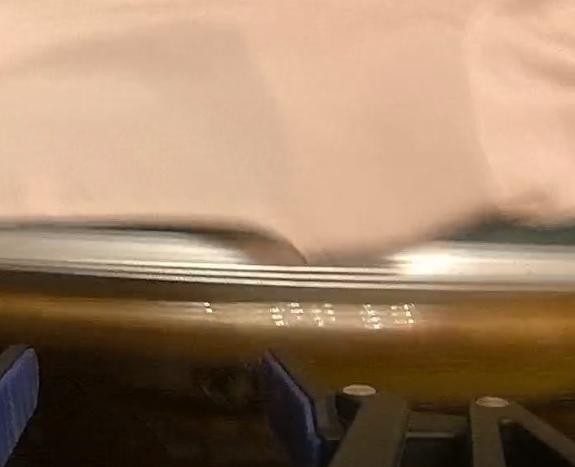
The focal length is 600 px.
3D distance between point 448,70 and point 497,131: 4.3 centimeters
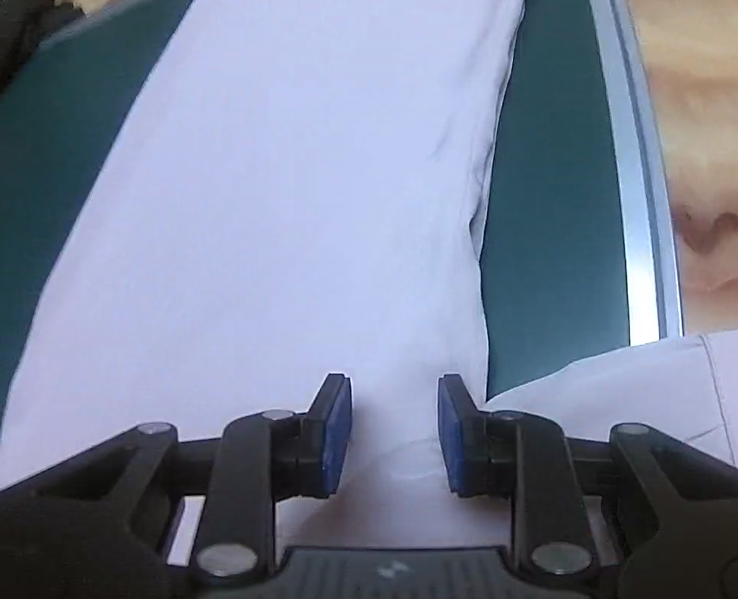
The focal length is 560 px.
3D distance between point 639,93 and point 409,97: 9.6 centimeters
